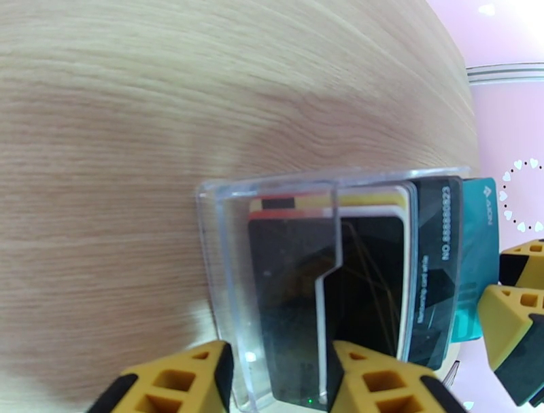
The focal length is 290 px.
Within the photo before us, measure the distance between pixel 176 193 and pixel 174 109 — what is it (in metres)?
0.03

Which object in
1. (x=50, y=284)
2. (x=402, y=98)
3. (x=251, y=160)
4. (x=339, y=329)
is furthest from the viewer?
(x=402, y=98)

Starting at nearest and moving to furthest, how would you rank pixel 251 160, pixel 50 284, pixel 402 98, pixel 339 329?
pixel 50 284, pixel 339 329, pixel 251 160, pixel 402 98

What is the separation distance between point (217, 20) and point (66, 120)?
2.80 inches

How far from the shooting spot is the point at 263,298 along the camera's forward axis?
10.3 cm

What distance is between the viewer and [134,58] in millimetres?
77

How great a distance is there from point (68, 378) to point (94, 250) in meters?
0.05

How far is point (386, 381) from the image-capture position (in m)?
0.07

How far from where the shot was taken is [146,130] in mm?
83

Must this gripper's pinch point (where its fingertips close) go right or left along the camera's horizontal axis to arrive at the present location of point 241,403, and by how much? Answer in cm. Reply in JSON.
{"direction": "left", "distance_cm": 1.8}

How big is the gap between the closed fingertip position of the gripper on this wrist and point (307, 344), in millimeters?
10

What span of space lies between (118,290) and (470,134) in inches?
21.19

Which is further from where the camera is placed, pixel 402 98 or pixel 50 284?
pixel 402 98

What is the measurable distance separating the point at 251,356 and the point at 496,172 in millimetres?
674

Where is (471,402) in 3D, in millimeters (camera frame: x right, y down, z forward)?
(566, 545, 502)

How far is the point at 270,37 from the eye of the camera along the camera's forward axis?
11.3 cm

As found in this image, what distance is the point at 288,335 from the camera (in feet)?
0.32

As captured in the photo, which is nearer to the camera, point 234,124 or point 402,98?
point 234,124

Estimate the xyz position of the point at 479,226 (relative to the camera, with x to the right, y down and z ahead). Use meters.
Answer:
(0.096, 0.007, 0.106)

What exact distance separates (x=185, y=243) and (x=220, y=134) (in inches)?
1.62

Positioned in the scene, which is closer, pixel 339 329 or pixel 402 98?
pixel 339 329

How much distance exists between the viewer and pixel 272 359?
0.350ft

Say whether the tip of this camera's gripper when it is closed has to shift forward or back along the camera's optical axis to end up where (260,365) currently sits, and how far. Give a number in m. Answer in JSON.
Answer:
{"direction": "forward", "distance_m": 0.022}

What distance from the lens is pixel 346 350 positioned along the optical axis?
8.0 centimetres

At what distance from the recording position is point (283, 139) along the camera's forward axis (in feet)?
0.40

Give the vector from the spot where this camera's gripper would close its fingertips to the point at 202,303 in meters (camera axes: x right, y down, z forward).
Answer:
(-0.028, -0.015, 0.009)

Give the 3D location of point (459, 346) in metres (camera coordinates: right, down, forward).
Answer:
(0.428, 0.310, 0.492)
